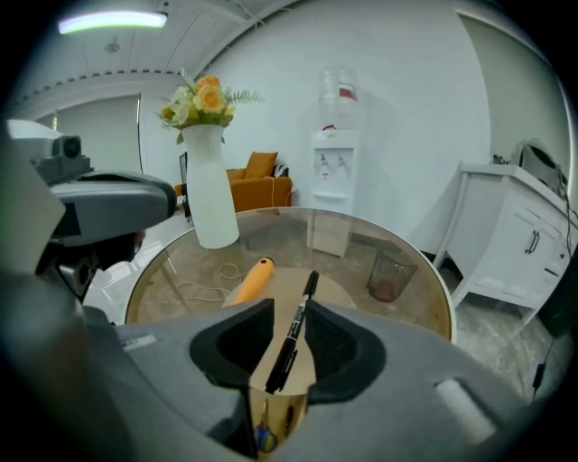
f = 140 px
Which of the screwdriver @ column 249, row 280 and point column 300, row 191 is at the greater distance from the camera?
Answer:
Point column 300, row 191 is the farther one.
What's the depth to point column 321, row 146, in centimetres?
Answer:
75.6 cm, roughly.
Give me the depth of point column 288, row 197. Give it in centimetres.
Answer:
I'd estimate 134.8 cm.
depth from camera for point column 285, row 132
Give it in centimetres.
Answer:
It's 116.0 cm away.
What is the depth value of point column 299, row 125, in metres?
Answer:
About 1.065 m.
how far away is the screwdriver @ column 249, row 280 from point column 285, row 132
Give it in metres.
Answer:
It comes to 1.430 m.
